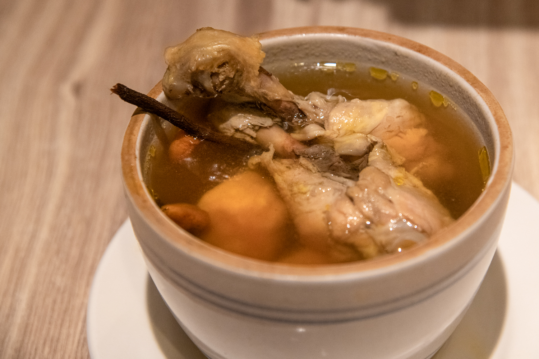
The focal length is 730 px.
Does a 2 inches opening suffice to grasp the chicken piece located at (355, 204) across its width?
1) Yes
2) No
1)

